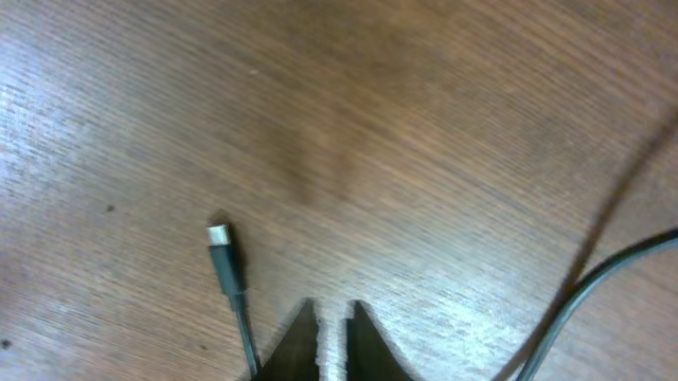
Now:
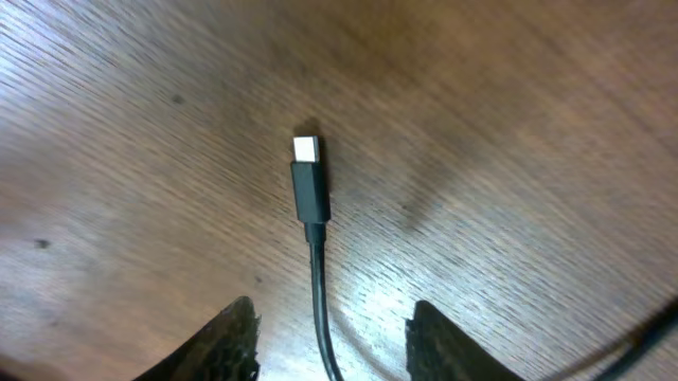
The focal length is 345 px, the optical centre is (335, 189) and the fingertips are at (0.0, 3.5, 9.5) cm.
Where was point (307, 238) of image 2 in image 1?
[232, 305]
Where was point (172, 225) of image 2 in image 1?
[120, 310]
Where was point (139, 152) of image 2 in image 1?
[84, 254]
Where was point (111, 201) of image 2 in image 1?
[65, 297]
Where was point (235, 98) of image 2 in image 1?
[157, 202]
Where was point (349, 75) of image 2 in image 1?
[241, 175]
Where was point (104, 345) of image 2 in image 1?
out of view
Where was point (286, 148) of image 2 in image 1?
[204, 235]
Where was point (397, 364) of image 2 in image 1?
out of view
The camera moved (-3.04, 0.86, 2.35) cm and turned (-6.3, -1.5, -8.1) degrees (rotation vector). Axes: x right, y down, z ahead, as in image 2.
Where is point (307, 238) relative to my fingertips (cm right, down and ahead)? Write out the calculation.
In image 1: (232, 305)
Lens distortion: small
With the camera's turn undone = (232, 305) rotated by (6.3, 1.5, 8.1) degrees = (232, 249)
Parallax in x = 232 - 307 = -75 px
Pixels from centre = 232 - 335 = -103 px
Depth = (focal length · move right - pixels from centre · move ahead) / parallax = (345 · (-3.04) - (-103) · 2.35) / (-75) = (-1048.8 - (-242.05)) / (-75) = -806.75 / (-75) = 10.8 cm
Right of the camera = (x - centre x) · depth / focal length = (307 - 335) · 10.8 / 345 = -0.9 cm
Down from the camera = (y - centre y) · depth / focal length = (238 - 189) · 10.8 / 345 = 1.5 cm
Offset = (right, down, depth) - fingertips = (-0.9, 1.5, 10.8) - (0.0, 3.5, 9.5) = (-0.9, -2.0, 1.3) cm
Between the fingers? no
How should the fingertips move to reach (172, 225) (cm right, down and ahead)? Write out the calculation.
In image 1: (120, 310)
Lens distortion: small
With the camera's turn undone = (120, 310) rotated by (6.3, 1.5, 8.1) degrees = (126, 238)
Parallax in x = 126 - 172 = -46 px
Pixels from centre = 126 - 335 = -209 px
Depth = (focal length · move right - pixels from centre · move ahead) / parallax = (345 · (-3.04) - (-209) · 2.35) / (-46) = (-1048.8 - (-491.15)) / (-46) = -557.65 / (-46) = 12.1 cm
Right of the camera = (x - centre x) · depth / focal length = (172 - 335) · 12.1 / 345 = -5.7 cm
Down from the camera = (y - centre y) · depth / focal length = (225 - 189) · 12.1 / 345 = 1.3 cm
Offset = (right, down, depth) - fingertips = (-5.7, 1.3, 12.1) - (0.0, 3.5, 9.5) = (-5.7, -2.2, 2.6) cm
Between the fingers? no
